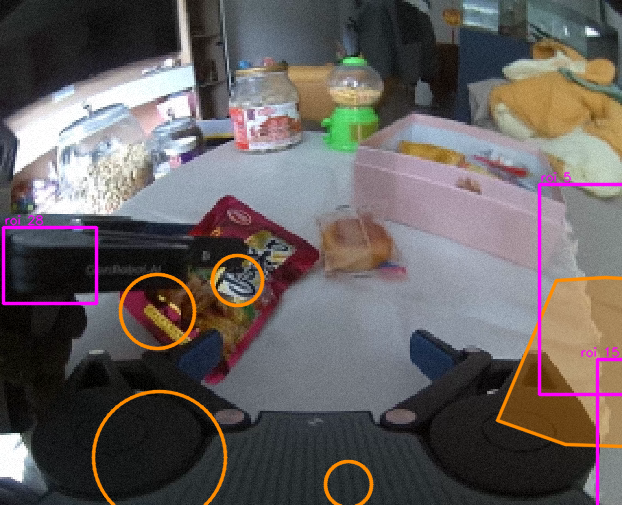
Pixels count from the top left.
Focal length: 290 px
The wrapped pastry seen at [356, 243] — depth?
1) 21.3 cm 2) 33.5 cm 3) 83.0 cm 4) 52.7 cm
1
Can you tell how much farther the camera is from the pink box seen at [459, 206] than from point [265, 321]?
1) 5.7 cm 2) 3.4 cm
2
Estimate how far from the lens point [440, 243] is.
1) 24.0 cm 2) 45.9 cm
1
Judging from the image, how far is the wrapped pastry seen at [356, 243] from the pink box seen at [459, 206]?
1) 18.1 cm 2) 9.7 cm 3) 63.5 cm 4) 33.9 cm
2
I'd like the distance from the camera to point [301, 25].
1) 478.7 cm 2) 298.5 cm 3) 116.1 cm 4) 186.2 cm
2
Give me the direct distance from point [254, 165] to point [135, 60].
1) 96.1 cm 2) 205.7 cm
2
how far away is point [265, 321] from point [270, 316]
0.5 cm.
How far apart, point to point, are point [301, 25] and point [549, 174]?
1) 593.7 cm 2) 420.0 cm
2
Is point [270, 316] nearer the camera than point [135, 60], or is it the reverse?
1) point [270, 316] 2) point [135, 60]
1
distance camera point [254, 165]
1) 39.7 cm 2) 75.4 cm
1
